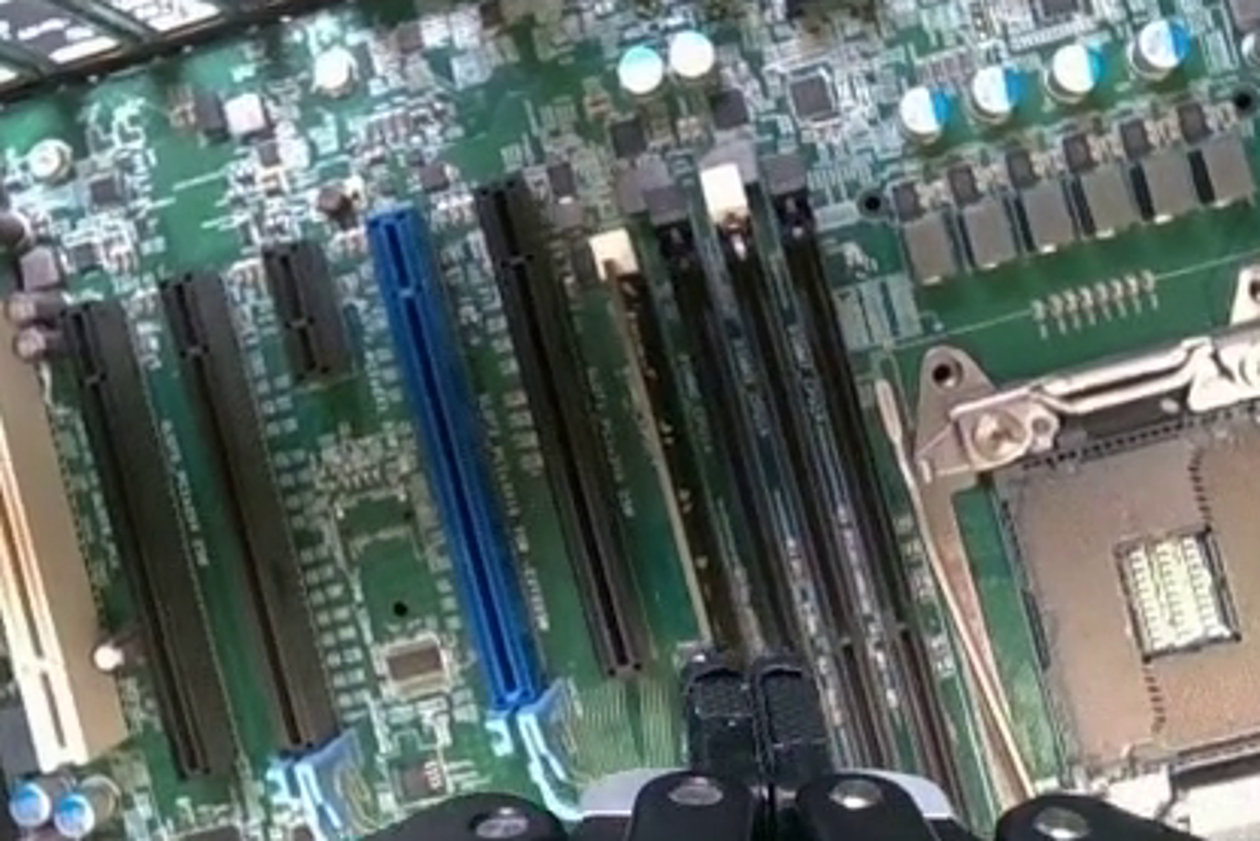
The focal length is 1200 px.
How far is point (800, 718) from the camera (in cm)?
13.9
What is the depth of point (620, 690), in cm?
21.8
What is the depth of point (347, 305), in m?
0.22
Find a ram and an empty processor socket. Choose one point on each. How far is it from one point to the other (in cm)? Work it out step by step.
Ram: pixel (666, 459), depth ≈ 21.4 cm
Empty processor socket: pixel (1176, 575), depth ≈ 20.7 cm
Gap across the image ≈ 9.1 cm
Depth gap = 21.4 - 20.7 = 0.7 cm
Straight-line distance = sqrt(gap across the image^2 + depth gap^2) = sqrt(9.1^2 + 0.7^2) = 9.1 cm
